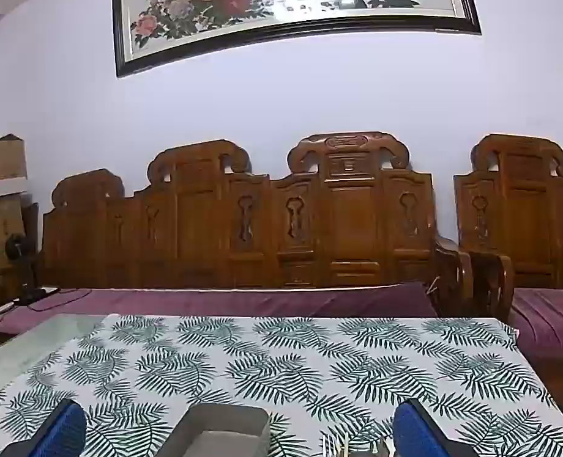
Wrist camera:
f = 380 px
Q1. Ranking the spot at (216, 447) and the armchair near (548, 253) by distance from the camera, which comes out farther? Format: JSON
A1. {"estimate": "armchair near (548, 253)"}

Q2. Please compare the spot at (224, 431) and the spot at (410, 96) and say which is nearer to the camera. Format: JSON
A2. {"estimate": "spot at (224, 431)"}

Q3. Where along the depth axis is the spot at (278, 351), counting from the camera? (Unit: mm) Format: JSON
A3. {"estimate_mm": 780}

